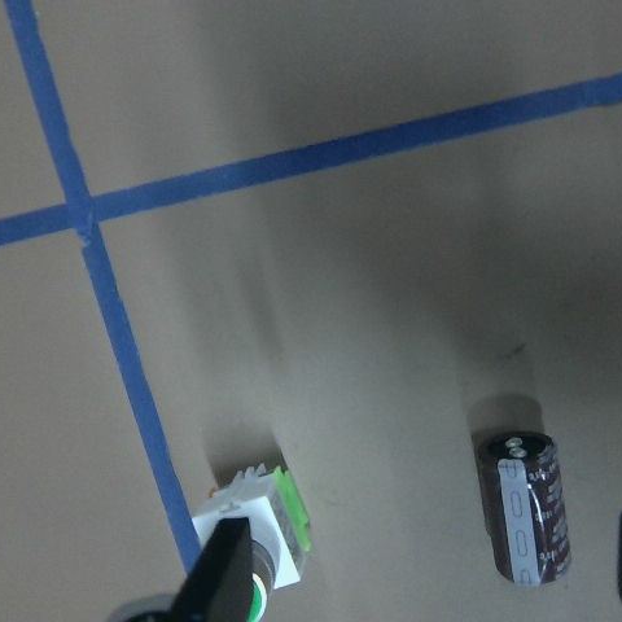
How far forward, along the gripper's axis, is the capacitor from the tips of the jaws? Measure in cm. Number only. 5
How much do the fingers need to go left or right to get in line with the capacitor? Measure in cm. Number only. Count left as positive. -4
